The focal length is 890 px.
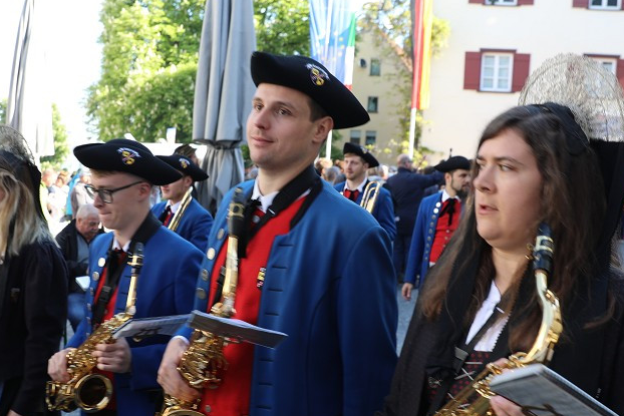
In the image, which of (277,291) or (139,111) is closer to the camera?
(277,291)

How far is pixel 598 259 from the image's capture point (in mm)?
2209

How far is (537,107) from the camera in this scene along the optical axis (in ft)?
7.75

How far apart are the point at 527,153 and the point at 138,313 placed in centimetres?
212

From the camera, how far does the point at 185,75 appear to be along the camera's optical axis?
35585mm

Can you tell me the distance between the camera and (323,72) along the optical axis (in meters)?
3.22

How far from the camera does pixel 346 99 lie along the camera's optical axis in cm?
323

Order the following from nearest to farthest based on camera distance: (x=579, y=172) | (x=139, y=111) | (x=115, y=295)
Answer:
(x=579, y=172), (x=115, y=295), (x=139, y=111)

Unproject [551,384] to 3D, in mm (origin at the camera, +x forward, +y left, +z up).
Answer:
(1712, -455, -336)

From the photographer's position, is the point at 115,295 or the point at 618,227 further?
the point at 115,295

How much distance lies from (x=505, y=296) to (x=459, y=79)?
109 feet

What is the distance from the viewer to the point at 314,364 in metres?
2.95

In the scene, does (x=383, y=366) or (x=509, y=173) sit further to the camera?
(x=383, y=366)

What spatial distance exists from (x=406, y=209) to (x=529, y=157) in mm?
13417

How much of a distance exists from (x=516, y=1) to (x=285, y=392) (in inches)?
1325

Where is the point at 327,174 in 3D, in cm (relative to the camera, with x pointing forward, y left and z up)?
(1671, -29, 62)

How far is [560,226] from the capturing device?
7.29ft

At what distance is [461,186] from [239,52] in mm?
2909

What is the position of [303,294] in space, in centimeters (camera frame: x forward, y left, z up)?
(296, 3, -29)

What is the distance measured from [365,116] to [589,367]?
1.63 metres

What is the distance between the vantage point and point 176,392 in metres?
3.02

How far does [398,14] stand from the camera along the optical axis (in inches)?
1432

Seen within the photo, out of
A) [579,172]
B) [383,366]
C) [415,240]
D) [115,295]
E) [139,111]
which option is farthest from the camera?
[139,111]
